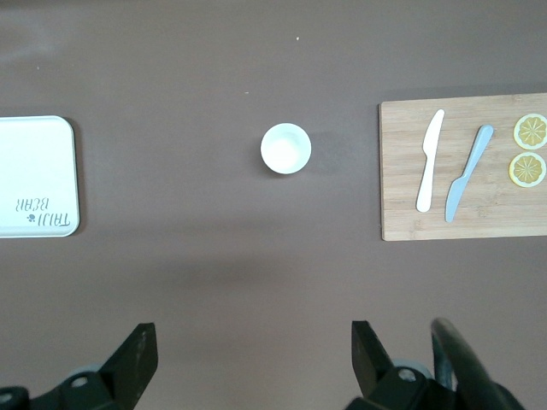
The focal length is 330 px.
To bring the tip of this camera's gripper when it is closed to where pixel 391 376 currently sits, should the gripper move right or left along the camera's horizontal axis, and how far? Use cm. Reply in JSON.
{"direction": "right", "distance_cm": 4.8}

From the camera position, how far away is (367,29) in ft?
1.843

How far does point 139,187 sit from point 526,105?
2.237 ft

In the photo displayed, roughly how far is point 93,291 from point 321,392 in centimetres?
46.9

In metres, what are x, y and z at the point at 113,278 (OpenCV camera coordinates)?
(-0.304, 0.135, 0.617)

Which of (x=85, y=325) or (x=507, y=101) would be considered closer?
(x=507, y=101)

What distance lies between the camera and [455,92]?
56.2 centimetres

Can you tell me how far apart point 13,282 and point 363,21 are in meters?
0.803

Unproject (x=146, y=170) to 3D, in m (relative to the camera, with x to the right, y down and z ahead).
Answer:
(-0.234, -0.065, 0.599)

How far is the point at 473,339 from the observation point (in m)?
0.591

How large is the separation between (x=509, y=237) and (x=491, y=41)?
338mm

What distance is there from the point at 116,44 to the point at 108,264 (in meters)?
0.400

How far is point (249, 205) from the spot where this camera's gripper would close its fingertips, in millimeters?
436

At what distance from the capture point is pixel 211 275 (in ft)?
1.991

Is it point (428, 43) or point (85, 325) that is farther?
point (85, 325)

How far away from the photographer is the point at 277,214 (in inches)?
23.35

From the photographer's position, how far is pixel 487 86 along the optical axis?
0.558 meters

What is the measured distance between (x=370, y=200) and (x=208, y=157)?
298 mm

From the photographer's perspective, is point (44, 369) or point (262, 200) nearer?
point (262, 200)

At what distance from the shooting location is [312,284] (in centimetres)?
59.8

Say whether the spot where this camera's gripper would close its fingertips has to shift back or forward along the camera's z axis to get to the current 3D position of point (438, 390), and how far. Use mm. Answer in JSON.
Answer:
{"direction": "back", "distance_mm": 61}

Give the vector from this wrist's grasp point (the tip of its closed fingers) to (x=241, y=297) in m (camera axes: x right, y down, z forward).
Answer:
(-0.052, 0.108, 0.443)

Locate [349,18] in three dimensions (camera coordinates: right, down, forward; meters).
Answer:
(0.127, -0.322, 0.562)

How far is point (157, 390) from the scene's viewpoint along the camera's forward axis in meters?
0.628

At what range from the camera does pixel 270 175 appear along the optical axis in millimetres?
589
